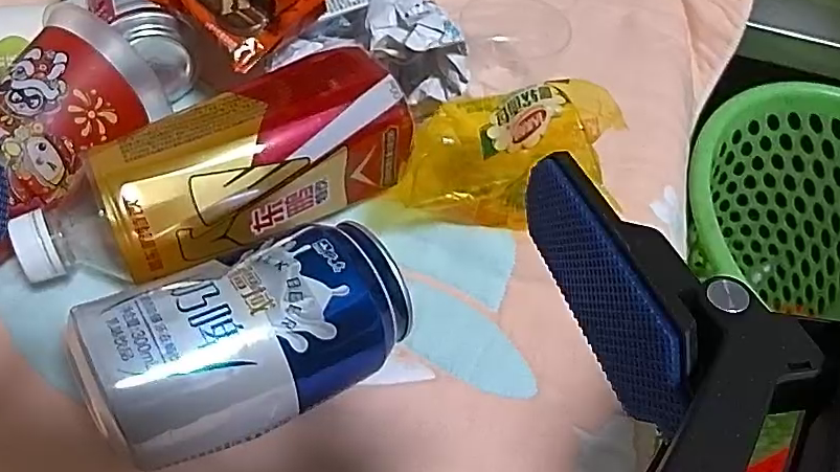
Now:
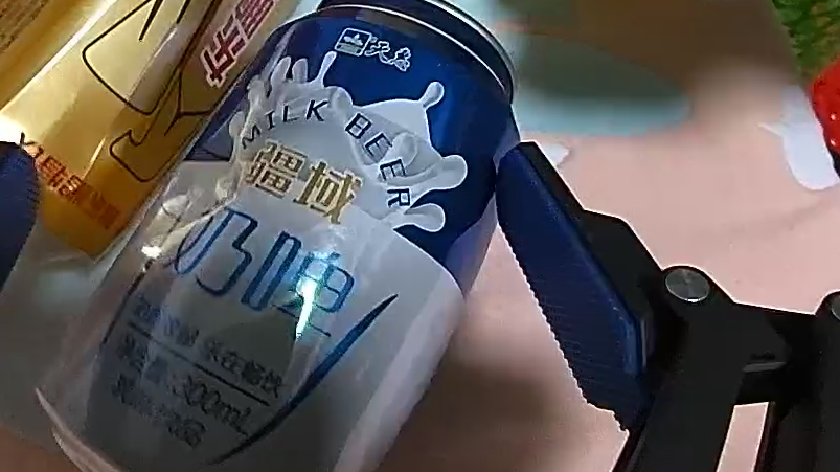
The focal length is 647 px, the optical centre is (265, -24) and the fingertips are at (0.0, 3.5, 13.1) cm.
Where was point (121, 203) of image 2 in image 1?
[166, 262]
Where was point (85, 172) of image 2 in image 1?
[157, 235]
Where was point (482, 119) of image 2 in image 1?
[360, 317]
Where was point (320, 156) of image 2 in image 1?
[266, 284]
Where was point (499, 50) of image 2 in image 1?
[403, 292]
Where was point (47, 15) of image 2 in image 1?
[184, 148]
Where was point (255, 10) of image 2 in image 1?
[298, 204]
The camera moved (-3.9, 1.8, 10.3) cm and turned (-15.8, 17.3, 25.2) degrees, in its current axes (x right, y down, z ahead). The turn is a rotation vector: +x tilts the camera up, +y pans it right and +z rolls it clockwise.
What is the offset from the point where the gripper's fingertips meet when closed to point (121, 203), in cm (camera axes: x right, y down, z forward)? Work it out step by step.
In image 1: (166, 262)
Lens distortion: too large to triangulate
Depth ~ 14.4 cm
Right of the camera ~ -3.4 cm
Down from the camera ~ 5.4 cm
Offset = (right, down, depth) - fingertips = (-3.4, 5.4, 14.4) - (0.0, 3.5, 13.1) = (-3.4, 1.9, 1.3) cm
If I closed now, would that point be between the fingertips? no
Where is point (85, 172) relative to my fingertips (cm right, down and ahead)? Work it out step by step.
In image 1: (157, 235)
Lens distortion: too large to triangulate
Depth ~ 13.5 cm
Right of the camera ~ -4.0 cm
Down from the camera ~ 4.3 cm
Offset = (right, down, depth) - fingertips = (-4.0, 4.3, 13.5) - (0.0, 3.5, 13.1) = (-4.0, 0.8, 0.4) cm
If I closed now, would that point be between the fingertips? maybe
